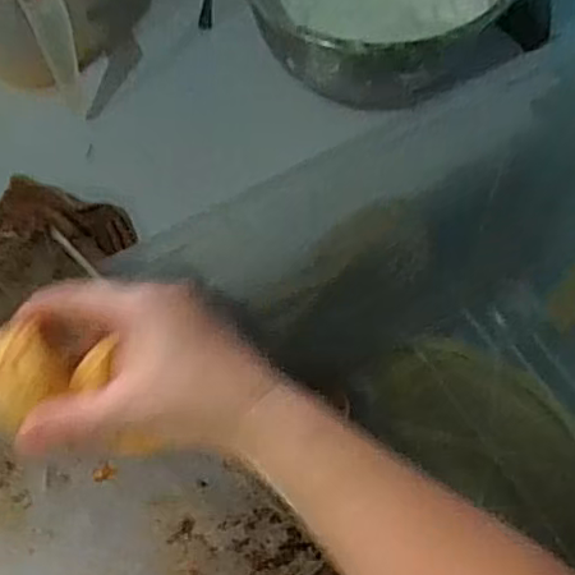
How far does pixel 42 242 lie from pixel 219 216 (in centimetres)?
13.6

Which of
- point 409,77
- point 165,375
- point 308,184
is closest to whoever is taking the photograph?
point 165,375

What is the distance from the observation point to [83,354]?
39.8 centimetres

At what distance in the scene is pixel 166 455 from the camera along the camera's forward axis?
48.8cm

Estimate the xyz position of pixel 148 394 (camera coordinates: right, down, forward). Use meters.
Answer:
(-0.071, 0.055, 0.372)

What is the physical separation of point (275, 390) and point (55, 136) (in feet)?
2.013

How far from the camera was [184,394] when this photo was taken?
1.216ft

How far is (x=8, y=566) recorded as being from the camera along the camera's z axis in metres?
0.438

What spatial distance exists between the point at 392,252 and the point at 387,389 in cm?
19.9

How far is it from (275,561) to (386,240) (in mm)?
375

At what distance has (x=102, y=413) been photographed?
1.213 ft

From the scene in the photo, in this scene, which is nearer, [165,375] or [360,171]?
[165,375]

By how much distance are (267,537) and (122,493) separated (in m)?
0.102

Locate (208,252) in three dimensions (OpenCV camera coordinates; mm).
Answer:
(-64, -24, 604)

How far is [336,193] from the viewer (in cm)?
63.8

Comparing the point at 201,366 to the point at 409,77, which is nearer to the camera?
the point at 201,366

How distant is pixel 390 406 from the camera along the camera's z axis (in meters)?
0.896

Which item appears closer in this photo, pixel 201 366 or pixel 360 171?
pixel 201 366

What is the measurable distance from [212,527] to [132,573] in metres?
0.060

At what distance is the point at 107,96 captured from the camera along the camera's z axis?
0.911 metres

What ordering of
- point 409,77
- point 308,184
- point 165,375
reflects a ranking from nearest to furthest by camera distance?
point 165,375 < point 308,184 < point 409,77

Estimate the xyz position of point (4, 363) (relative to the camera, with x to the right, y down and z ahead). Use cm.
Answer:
(-15.3, 4.2, 39.0)

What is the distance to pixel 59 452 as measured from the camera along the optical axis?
478 millimetres
